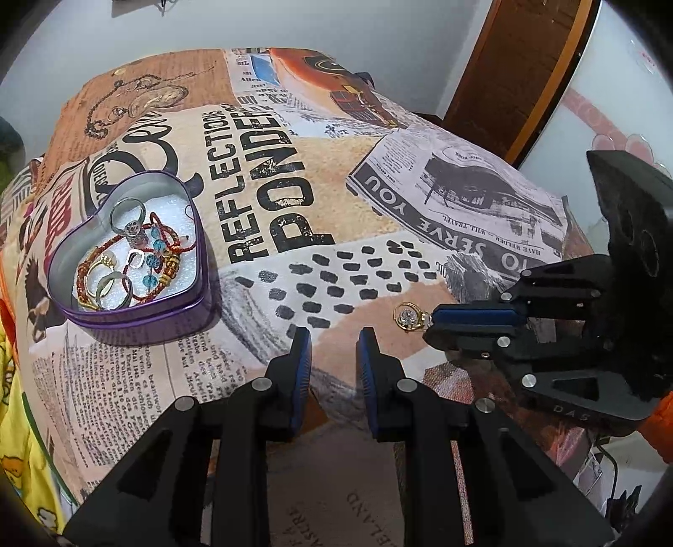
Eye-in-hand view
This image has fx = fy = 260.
Query: Estimate how far the printed newspaper-pattern cloth near [378, 211] lies from the purple heart-shaped tin near [197, 294] in the physical scene.
(A) 6.0 inches (B) 3.6 inches
Result: (A) 6.0 inches
Query: Estimate how far the spot at pixel [424, 174] lies from the spot at pixel [165, 244] in the physical scene.
(A) 4.9 inches (B) 9.4 inches
Result: (B) 9.4 inches
Query: Estimate how far the spot at pixel [508, 357] lies from the spot at pixel [306, 221] in the physical scene.
(A) 10.4 inches (B) 19.1 inches (C) 3.1 inches (D) 5.7 inches
Result: (D) 5.7 inches
Query: Estimate how far the spot at pixel [280, 431] lies from the spot at pixel [210, 388] in the physical scene.
(A) 0.9 inches (B) 2.0 inches
Result: (B) 2.0 inches
